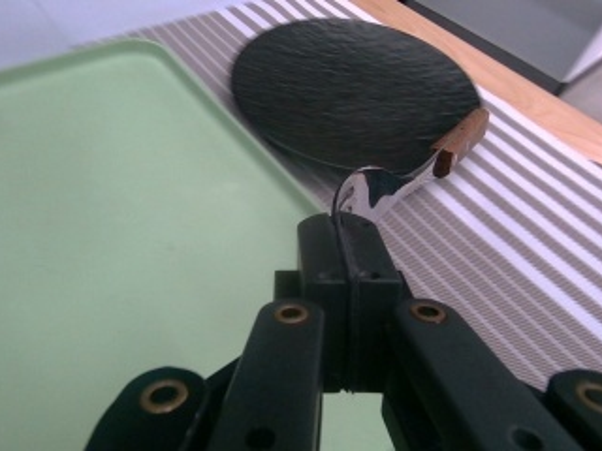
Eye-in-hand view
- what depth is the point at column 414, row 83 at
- ~14.1 in
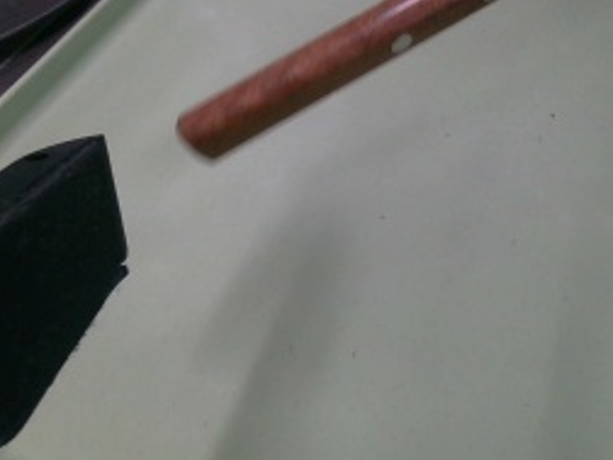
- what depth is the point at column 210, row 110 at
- ~5.3 in
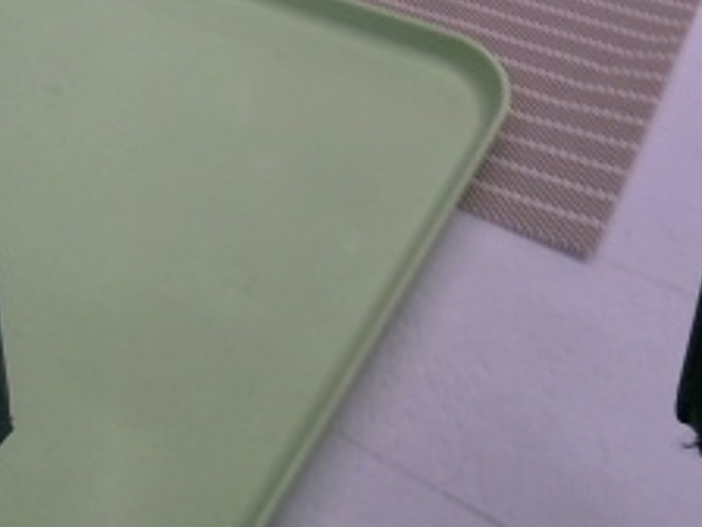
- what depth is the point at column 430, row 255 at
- ~8.9 in
